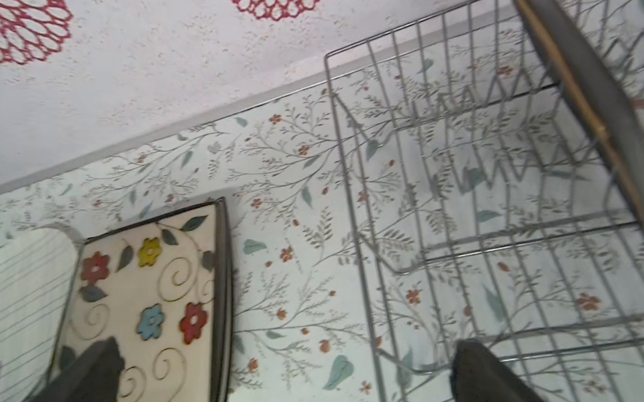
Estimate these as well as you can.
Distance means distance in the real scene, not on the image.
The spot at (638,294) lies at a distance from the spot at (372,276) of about twenty-one centimetres.
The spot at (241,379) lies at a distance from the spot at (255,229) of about fifteen centimetres.
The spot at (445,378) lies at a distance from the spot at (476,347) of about twenty-eight centimetres.
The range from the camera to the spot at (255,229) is forty-seven centimetres.
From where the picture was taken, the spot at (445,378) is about thirty-five centimetres away.
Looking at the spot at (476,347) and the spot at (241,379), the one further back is the spot at (241,379).
